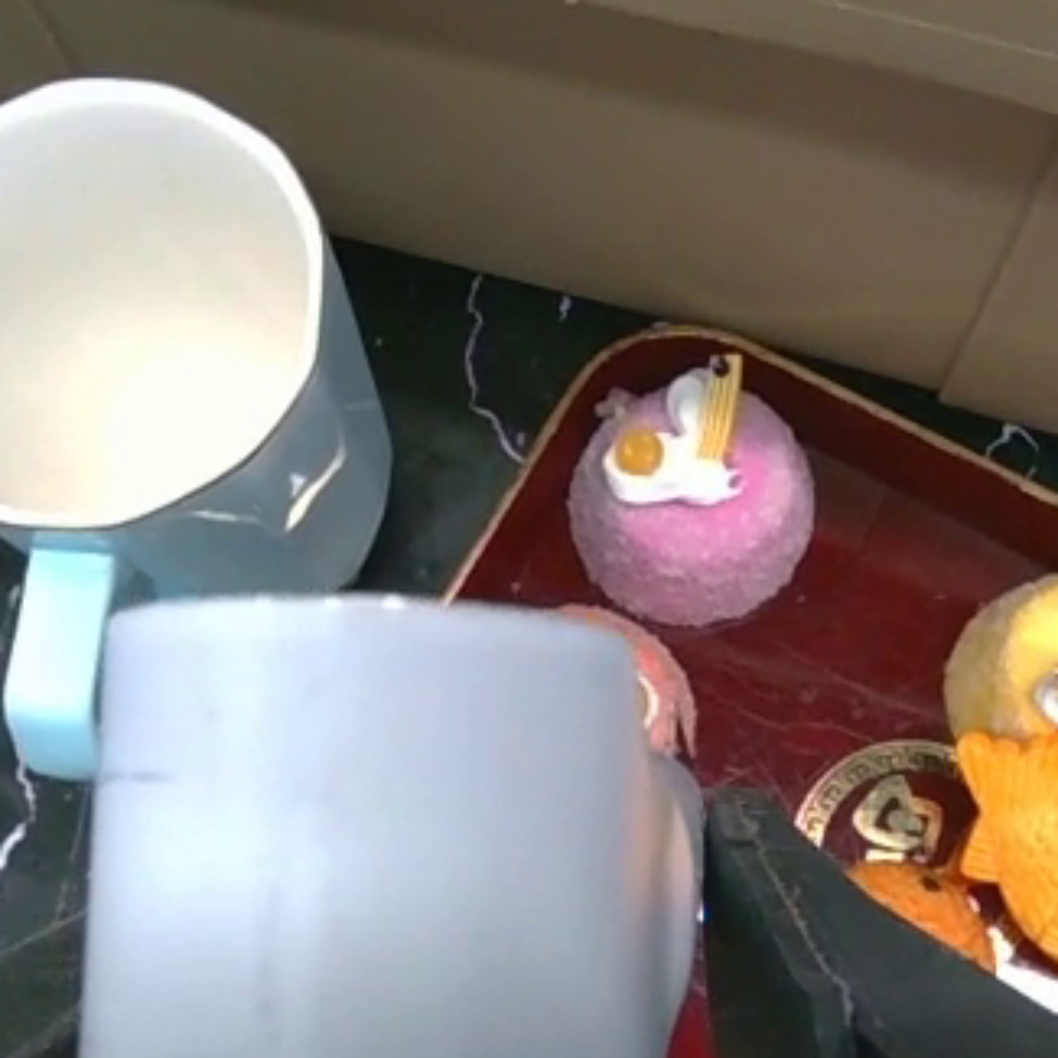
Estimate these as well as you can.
Q: Dragging the mouse pointer from the pink toy cake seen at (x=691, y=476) to the light-blue mug in this image, which way would it move, left or right?
A: left
Q: Suppose the robot picks up the pink toy cake, then the light-blue mug. Which way does its hand move between the picks, right or left?
A: left
